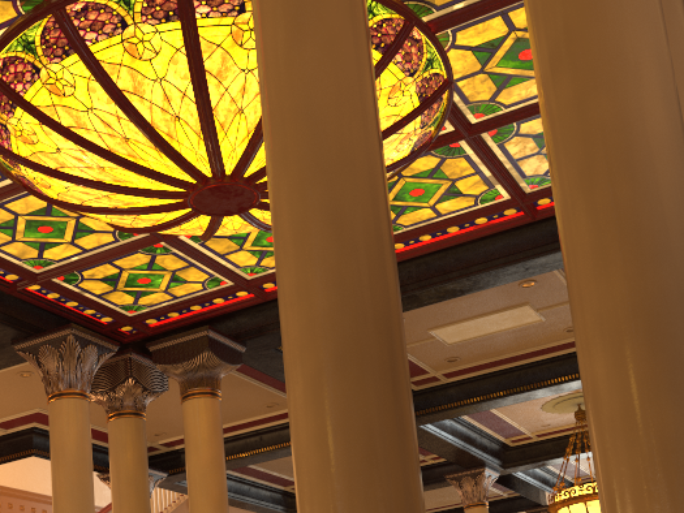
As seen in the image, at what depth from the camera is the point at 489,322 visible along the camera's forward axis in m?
11.6

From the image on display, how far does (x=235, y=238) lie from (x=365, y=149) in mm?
5926

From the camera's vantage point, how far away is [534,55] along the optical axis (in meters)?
3.17

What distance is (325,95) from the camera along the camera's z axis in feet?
11.0

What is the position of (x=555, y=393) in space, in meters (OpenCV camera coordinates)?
(2.53, 1.60, 13.26)

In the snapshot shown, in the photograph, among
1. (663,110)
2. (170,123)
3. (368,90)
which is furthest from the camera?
(170,123)

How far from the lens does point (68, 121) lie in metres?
6.72

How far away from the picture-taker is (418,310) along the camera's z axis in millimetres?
11134

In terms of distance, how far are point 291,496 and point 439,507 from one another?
3.73 metres

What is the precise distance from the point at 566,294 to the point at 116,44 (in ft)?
20.1

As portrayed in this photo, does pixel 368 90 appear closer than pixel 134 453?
Yes

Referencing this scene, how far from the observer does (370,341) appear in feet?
10.1

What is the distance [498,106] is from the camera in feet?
25.6

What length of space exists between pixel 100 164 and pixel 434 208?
3.03 m

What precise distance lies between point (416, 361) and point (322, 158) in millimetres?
9372

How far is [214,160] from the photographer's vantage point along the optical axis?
685 cm

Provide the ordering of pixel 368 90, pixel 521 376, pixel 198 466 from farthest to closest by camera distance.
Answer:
pixel 521 376, pixel 198 466, pixel 368 90

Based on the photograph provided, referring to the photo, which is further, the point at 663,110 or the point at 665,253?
the point at 663,110

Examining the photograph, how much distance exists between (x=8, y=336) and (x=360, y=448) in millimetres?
7418

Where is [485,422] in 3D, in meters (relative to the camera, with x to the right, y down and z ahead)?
(1.98, 2.24, 15.30)

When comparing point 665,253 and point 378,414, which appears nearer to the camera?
point 665,253

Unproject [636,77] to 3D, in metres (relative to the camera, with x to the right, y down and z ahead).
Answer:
(0.72, -0.43, 2.95)

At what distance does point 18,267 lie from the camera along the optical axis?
9184mm
